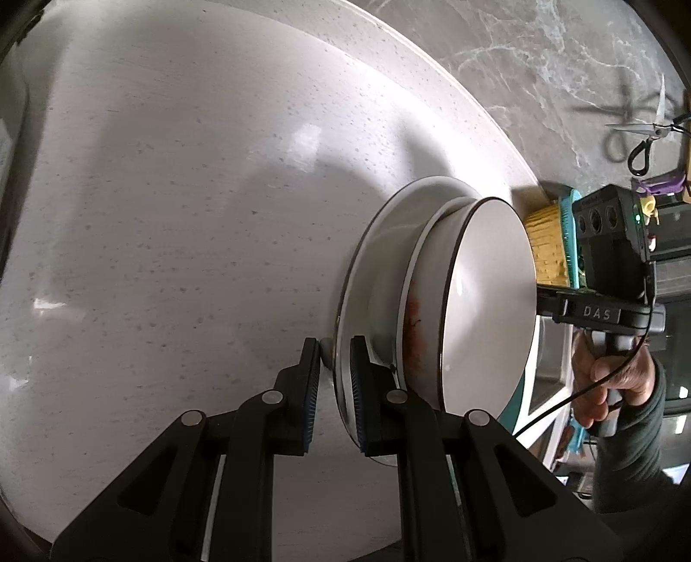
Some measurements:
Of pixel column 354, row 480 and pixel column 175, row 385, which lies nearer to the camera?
Pretty sure it's pixel column 175, row 385.
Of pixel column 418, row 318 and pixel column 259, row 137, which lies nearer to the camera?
Pretty sure it's pixel column 418, row 318.
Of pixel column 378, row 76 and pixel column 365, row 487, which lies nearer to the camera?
Pretty sure it's pixel column 365, row 487.
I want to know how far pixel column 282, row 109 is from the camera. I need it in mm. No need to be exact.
Its depth is about 215 mm.
